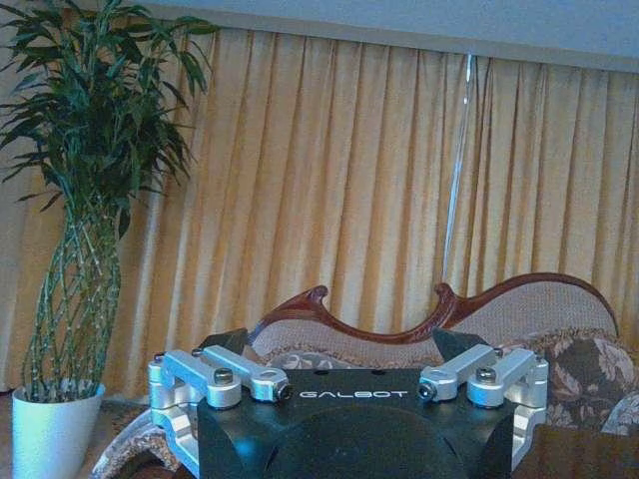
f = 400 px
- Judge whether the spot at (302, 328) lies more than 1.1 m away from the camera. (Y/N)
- Y
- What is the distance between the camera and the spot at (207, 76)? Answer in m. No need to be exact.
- approximately 2.3 m
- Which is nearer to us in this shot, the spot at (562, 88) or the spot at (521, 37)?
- the spot at (521, 37)
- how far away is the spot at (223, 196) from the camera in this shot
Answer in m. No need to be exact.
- approximately 2.3 m
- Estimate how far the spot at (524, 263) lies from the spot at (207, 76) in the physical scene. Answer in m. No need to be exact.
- approximately 2.2 m
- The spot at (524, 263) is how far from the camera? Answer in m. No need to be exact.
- approximately 2.3 m
